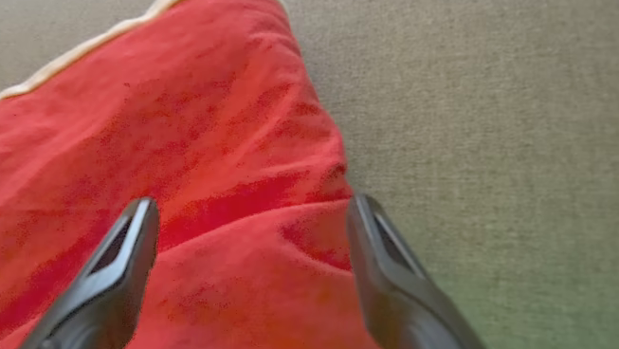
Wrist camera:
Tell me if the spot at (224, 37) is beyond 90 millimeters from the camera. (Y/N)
Y.

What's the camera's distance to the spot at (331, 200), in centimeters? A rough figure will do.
13 centimeters.

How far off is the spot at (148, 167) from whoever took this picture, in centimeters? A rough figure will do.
14 centimeters.

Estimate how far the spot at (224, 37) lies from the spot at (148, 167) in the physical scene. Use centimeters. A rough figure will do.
5 centimeters.

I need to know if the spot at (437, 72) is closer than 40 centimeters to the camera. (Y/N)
Y.

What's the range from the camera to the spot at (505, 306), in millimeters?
130 millimeters.

